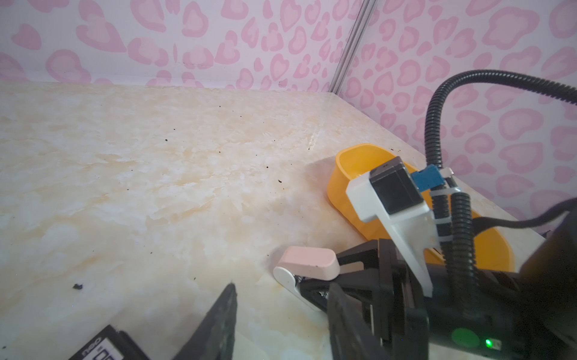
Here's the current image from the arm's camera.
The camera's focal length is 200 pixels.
As the crow flies, the surface at (146,151) to the surface at (390,148) is 22.6 in.
The depth of the surface at (493,78) is 6.0 in.
Looking at the surface at (390,148) and the surface at (491,250), what sits nearer the lens is the surface at (491,250).
The distance of the surface at (216,192) from the surface at (462,328) is about 10.7 in.
The surface at (216,192) sits 11.1 in from the camera.
The distance between the lens and the surface at (318,270) is 7.3 in.
